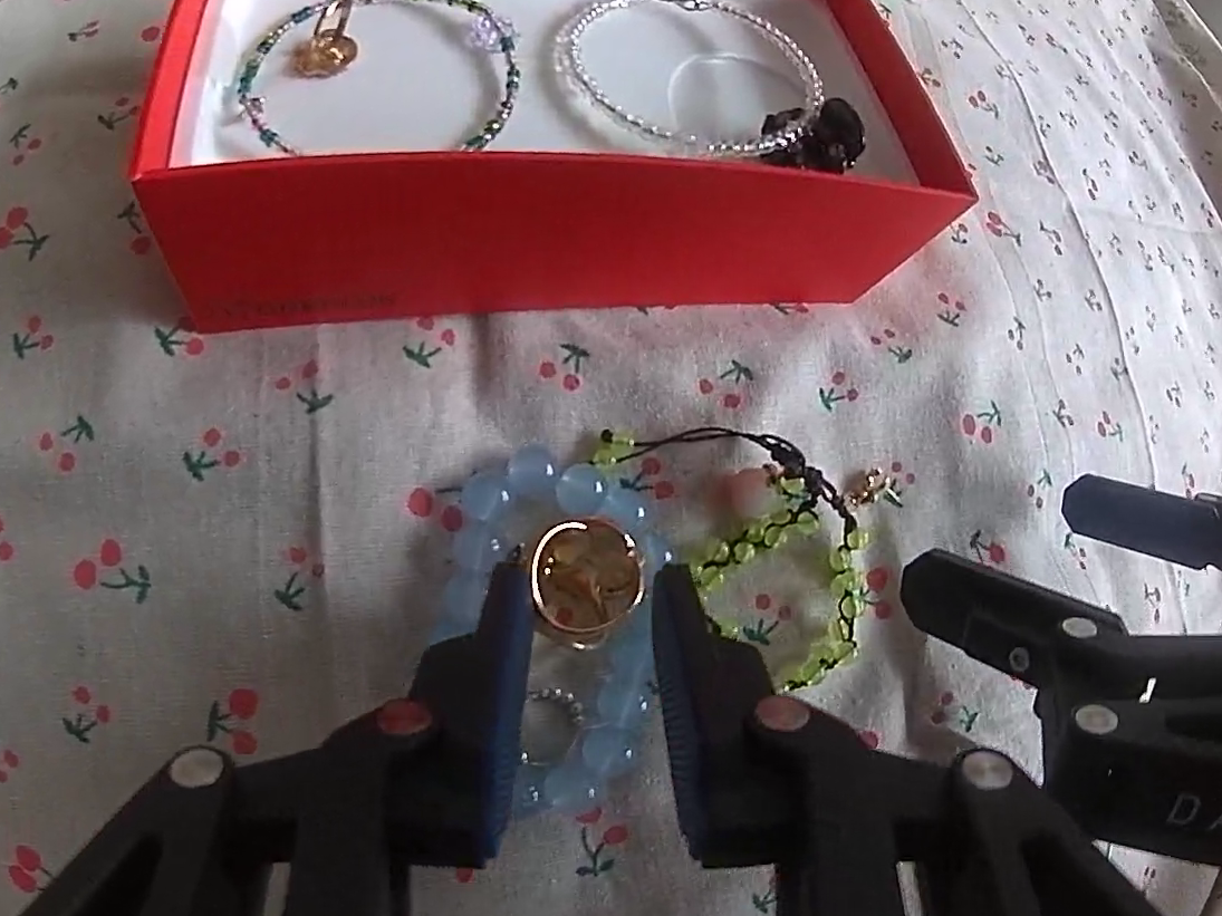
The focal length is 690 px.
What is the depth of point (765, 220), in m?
0.14
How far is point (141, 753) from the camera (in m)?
0.10
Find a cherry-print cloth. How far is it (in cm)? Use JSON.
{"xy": [44, 537], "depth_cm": 11.1}
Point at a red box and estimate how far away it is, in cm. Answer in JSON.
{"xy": [384, 234], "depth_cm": 11.8}
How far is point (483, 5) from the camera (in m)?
0.14
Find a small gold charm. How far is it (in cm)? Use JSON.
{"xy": [583, 561], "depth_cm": 14.3}
